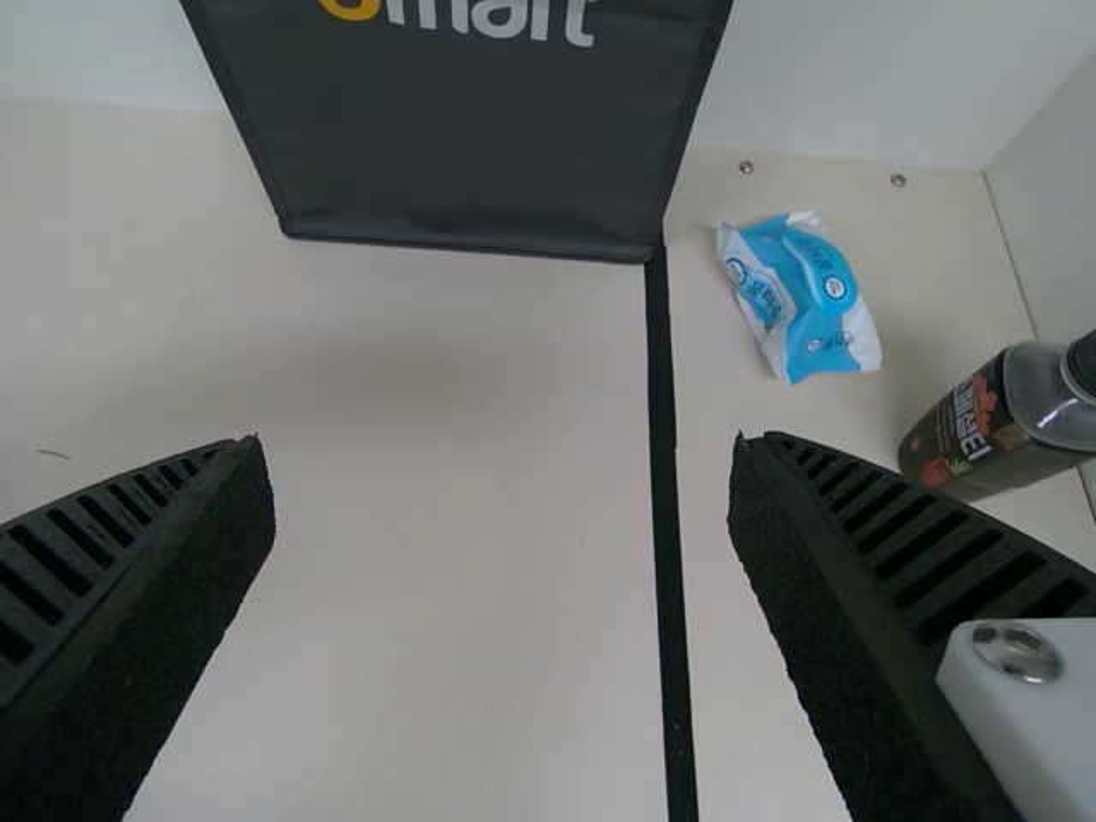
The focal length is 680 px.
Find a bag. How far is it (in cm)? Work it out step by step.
Position in the image: (463, 144)
Opposite edges: (240, 132), (689, 132)
Size in the image = 689 − 240 = 449 px
True size ≈ 29.4 cm
Depth = focal length × true size ÷ size in the image = 680 × 29.4 ÷ 449 = 44.5 cm
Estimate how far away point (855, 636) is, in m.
0.072
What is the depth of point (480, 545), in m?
0.433
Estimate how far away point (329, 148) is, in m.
0.450
